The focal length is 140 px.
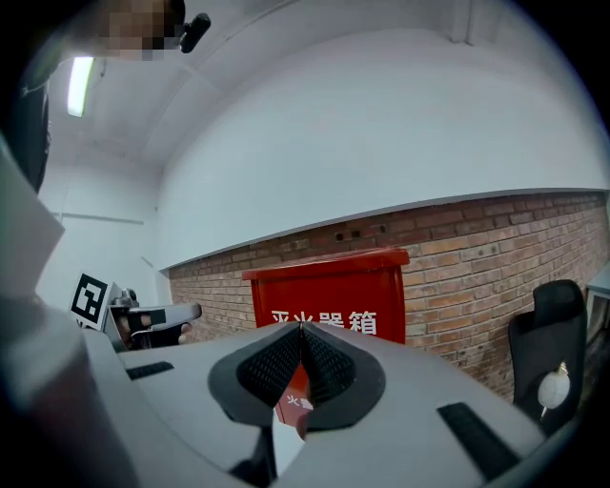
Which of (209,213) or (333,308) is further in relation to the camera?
(209,213)

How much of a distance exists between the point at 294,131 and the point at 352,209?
0.540 meters

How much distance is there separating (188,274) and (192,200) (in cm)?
77.3

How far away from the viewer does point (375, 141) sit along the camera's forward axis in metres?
0.493

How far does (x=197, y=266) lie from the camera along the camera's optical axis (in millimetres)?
1164

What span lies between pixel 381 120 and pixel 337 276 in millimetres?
709

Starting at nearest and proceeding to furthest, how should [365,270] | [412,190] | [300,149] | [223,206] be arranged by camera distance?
[365,270]
[412,190]
[300,149]
[223,206]

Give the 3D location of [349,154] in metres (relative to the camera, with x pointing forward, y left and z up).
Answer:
(0.538, -0.186, 0.380)

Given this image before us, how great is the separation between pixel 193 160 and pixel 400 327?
1864mm

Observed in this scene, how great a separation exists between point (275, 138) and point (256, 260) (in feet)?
2.375

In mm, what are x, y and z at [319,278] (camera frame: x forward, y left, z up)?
(257, -26, -62)

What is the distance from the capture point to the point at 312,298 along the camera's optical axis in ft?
0.858

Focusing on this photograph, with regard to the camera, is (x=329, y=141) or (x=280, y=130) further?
(x=280, y=130)

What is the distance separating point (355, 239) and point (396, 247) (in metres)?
0.181

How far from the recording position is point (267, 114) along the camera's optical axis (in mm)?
735

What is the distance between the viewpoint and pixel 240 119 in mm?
844

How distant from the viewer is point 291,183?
2.108ft

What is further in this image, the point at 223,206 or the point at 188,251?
the point at 188,251

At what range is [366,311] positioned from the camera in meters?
0.220

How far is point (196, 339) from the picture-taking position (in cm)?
120.7

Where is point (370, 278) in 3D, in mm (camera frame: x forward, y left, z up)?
(221, -107, -56)

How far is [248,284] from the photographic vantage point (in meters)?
0.877

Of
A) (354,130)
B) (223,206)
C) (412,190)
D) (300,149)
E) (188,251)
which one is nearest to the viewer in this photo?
(412,190)
